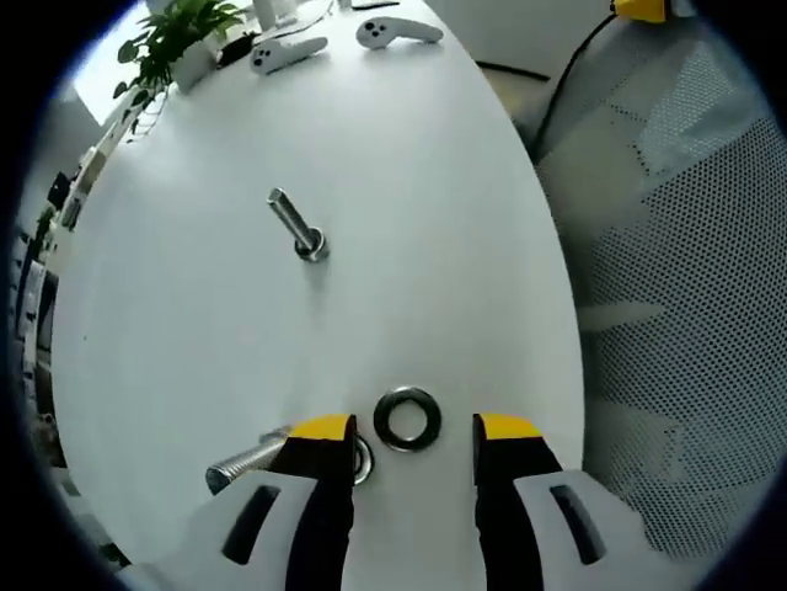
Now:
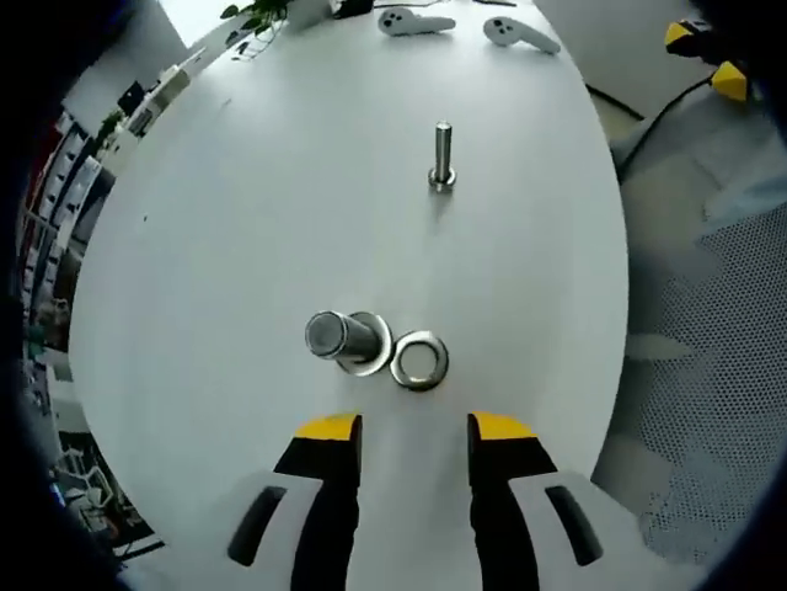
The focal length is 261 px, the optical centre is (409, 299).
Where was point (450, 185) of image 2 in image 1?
[323, 249]
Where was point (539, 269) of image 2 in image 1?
[450, 317]
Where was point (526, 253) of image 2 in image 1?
[430, 303]
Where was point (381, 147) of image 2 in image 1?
[252, 220]
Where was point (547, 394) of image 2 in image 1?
hidden
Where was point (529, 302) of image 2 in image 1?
[446, 362]
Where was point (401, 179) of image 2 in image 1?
[275, 256]
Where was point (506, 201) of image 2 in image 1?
[393, 244]
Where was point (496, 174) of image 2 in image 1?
[377, 212]
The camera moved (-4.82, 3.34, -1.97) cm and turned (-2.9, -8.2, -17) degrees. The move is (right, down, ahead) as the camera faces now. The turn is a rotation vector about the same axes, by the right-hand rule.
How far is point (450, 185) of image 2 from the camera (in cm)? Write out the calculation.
In image 1: (323, 249)
Lens distortion: too large to triangulate
Depth ≈ 17.3 cm
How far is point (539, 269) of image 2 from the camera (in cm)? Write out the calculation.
In image 1: (450, 317)
Lens distortion: too large to triangulate
Depth ≈ 16.3 cm
